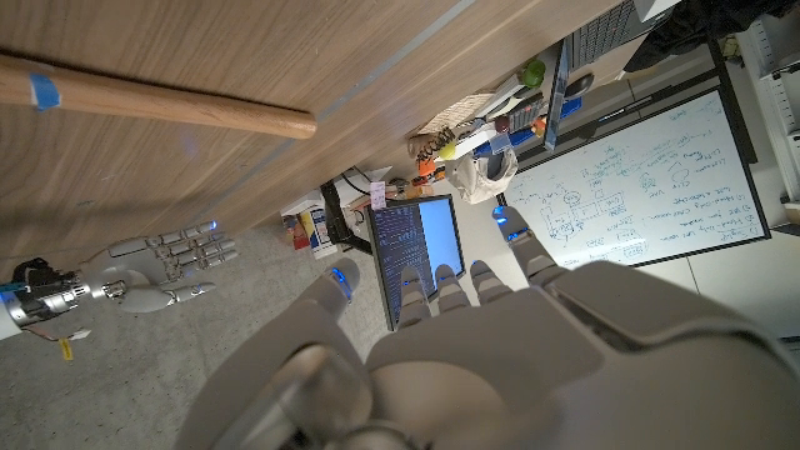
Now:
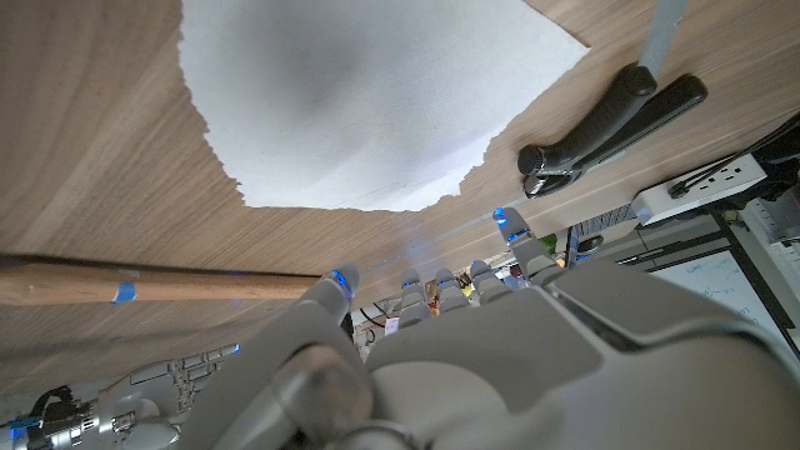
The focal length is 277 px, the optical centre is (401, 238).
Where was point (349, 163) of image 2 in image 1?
out of view
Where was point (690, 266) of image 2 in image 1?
[675, 113]
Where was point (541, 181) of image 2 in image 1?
out of view
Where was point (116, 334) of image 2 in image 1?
[82, 197]
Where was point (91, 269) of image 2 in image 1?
out of view
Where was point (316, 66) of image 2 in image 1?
out of view
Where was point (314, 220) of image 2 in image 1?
out of view
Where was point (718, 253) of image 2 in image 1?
[705, 94]
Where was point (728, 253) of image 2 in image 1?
[715, 93]
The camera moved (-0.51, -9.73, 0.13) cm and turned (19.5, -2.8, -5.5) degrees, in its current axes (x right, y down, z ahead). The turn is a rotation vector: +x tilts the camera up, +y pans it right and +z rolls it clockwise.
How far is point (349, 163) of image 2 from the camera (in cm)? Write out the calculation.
In image 1: out of view, so can't triangulate
Depth by eye: about 21.4 cm
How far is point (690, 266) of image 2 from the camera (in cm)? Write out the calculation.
In image 1: (675, 113)
Lens distortion: small, but non-square pixels can throw off triangulation
Depth by eye: about 150.4 cm
